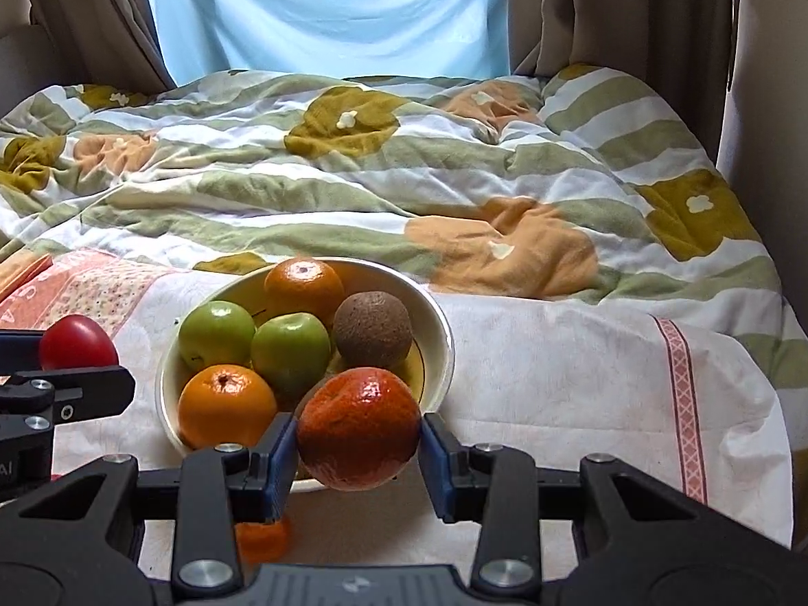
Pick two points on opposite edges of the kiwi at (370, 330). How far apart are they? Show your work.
Physical span ≈ 5.2 cm
Edges: (333, 330), (411, 330)
Span in pixels = 411 − 333 = 78 px
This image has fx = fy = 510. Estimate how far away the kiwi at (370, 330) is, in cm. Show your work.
Distance from the camera = focal length × physical span ÷ span in pixels = 510 × 5.2 ÷ 78 = 34.0 cm
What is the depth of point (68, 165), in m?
1.077
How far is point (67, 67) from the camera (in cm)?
147.9
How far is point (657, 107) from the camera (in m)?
0.863
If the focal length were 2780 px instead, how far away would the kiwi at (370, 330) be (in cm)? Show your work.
Distance from the camera = focal length × physical span ÷ span in pixels = 2780 × 5.2 ÷ 78 = 185.3 cm
